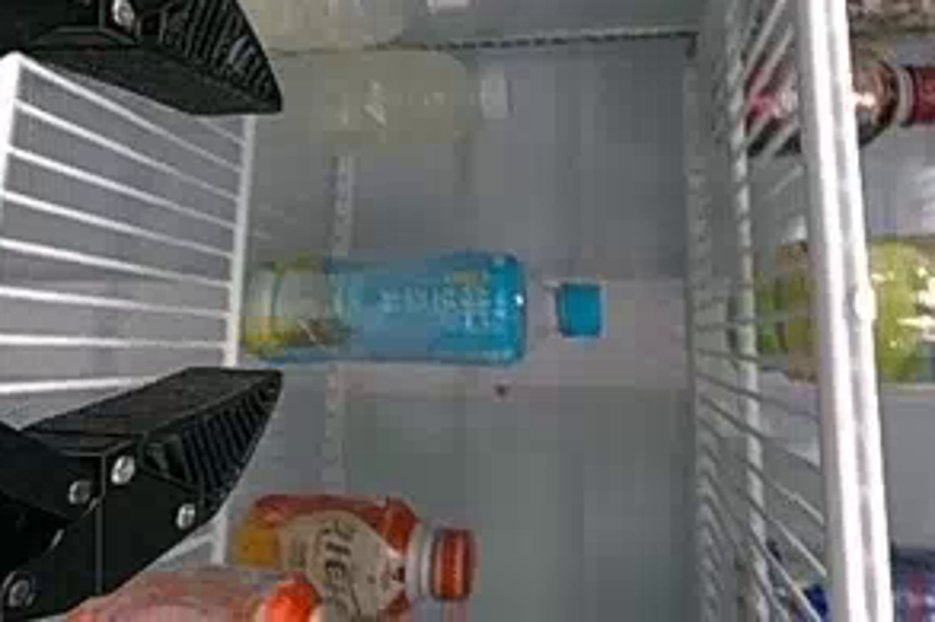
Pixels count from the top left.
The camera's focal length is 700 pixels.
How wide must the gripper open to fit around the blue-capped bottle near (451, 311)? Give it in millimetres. 55 millimetres.
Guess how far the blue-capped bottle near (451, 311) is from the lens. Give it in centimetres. 37.5 centimetres.
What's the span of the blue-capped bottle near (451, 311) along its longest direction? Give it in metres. 0.203 metres.
